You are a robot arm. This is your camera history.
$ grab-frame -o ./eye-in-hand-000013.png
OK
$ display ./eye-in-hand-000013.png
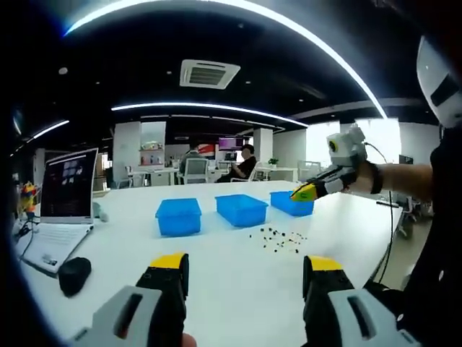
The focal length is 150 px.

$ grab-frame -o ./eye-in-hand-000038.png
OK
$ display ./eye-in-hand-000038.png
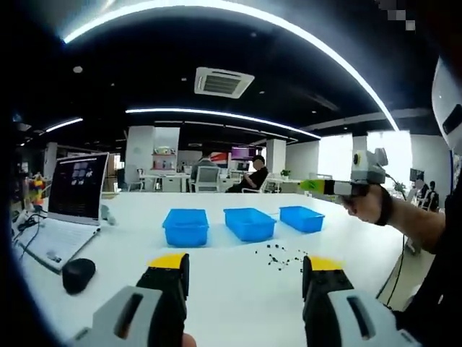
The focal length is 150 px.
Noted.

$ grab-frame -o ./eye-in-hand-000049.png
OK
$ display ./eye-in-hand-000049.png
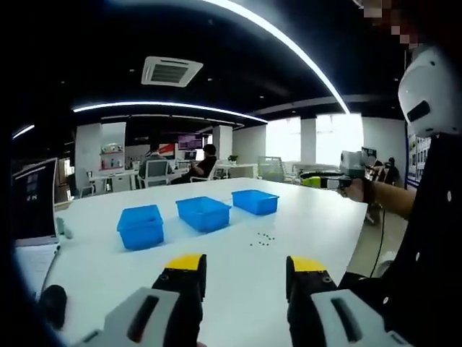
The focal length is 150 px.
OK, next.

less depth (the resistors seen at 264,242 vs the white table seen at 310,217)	resistors
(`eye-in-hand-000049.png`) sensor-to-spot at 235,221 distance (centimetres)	46.1
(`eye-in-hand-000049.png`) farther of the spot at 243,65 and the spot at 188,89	spot at 188,89
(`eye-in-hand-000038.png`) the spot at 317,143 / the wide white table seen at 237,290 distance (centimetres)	532.8
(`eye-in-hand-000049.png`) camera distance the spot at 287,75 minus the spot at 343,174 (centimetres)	197.2
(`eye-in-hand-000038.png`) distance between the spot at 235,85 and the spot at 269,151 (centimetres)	319.1
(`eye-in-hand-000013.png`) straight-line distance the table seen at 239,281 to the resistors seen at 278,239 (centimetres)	16.7
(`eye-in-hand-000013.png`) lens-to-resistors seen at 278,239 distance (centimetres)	34.3
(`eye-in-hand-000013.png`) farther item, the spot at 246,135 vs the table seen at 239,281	spot at 246,135
